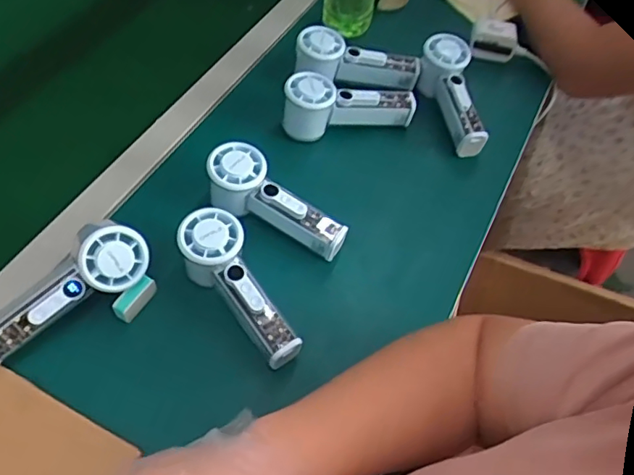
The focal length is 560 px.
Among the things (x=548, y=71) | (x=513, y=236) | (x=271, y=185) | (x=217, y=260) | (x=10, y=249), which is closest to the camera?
(x=217, y=260)

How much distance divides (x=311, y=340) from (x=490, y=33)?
1.599ft

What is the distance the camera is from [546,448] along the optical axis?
285mm

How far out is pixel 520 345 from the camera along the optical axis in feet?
1.242

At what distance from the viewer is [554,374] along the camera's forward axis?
33.3cm

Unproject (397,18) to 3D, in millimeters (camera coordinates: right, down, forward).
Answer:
(119, -325, 824)

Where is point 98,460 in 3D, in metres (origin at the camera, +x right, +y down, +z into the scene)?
(-0.169, 0.173, 0.430)

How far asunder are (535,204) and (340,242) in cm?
53.6

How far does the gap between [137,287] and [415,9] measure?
61.2 centimetres

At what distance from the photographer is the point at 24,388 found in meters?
0.445

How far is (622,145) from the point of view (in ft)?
2.680

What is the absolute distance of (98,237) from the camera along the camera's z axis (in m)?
0.465

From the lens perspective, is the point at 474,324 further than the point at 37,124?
No

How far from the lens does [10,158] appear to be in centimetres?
129.1

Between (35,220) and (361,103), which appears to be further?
(35,220)

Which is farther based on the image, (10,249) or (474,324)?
(10,249)

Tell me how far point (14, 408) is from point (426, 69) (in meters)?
0.566

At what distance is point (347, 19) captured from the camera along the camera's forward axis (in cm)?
73.8

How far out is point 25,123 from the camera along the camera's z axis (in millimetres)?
1228

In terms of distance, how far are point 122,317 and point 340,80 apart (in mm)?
378

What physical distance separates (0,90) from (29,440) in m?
0.968

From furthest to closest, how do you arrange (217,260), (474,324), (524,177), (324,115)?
(524,177), (324,115), (217,260), (474,324)

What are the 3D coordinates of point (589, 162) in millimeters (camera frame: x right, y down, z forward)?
(417, -115, 850)
